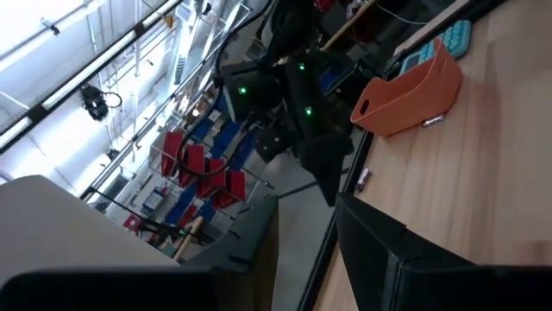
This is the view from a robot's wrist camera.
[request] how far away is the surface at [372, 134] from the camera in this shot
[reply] Approximately 0.656 m.
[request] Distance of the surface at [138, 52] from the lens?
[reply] Approximately 4.096 m.
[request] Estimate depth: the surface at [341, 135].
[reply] Approximately 0.315 m.
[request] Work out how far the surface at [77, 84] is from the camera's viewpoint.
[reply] Approximately 2.192 m.
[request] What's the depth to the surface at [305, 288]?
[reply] Approximately 0.487 m.
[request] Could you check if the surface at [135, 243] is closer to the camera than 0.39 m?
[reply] Yes.
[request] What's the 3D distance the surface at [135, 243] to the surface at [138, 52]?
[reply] Approximately 4.566 m.
